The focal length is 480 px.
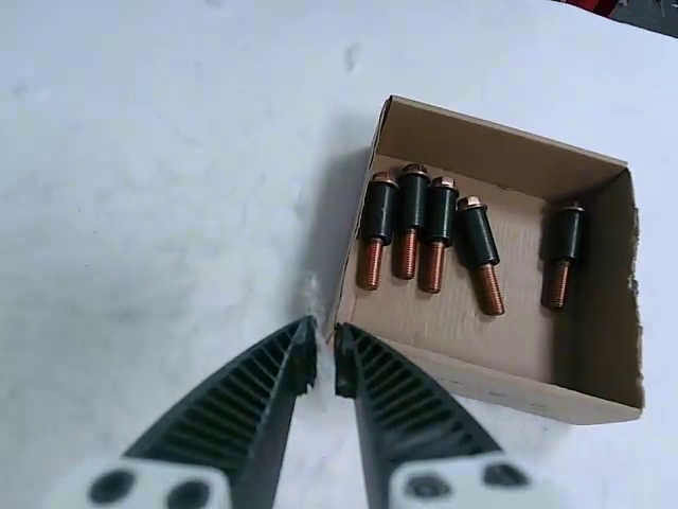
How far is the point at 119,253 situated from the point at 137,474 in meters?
0.223

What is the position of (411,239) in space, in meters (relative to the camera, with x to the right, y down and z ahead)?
(0.038, -0.010, 0.289)

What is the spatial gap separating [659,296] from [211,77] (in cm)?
33.6

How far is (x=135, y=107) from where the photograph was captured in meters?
0.313

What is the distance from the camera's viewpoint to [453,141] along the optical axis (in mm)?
302

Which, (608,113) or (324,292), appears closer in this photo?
(324,292)

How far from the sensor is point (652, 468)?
0.885 ft

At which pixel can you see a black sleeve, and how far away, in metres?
[379, 214], 0.287 metres

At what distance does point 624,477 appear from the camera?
0.265m

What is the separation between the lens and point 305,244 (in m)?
0.292

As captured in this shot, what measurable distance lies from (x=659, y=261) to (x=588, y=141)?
0.101 meters

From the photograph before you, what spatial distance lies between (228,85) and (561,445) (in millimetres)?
308

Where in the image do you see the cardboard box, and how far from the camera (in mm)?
(497, 139), 293 mm

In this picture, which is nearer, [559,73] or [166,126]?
[166,126]

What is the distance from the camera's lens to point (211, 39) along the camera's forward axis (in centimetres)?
34.5

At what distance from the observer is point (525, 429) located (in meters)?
0.267

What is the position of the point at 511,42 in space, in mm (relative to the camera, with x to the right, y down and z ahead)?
(133, -173, 392)

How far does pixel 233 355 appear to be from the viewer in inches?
10.15

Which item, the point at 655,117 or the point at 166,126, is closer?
the point at 166,126
